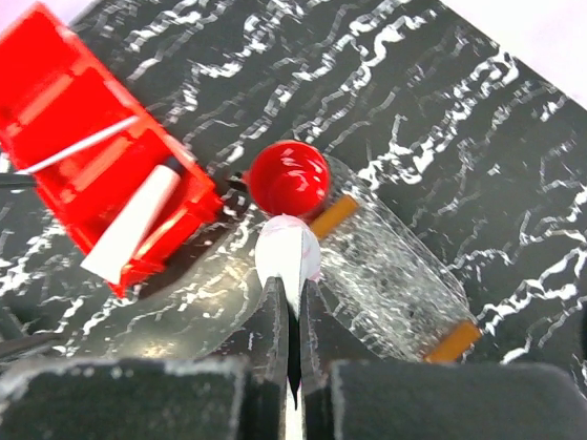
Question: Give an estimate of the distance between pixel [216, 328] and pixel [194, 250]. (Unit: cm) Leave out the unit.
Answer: 10.2

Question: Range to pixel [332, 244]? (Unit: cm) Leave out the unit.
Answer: 42.9

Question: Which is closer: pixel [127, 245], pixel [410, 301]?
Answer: pixel [410, 301]

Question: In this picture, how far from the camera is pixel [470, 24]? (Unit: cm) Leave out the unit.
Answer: 53.9

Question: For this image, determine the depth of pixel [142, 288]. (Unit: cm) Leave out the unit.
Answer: 52.4

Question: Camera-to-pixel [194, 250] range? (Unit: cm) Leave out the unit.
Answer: 52.5

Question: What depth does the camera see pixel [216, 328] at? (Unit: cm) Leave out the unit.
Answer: 49.9

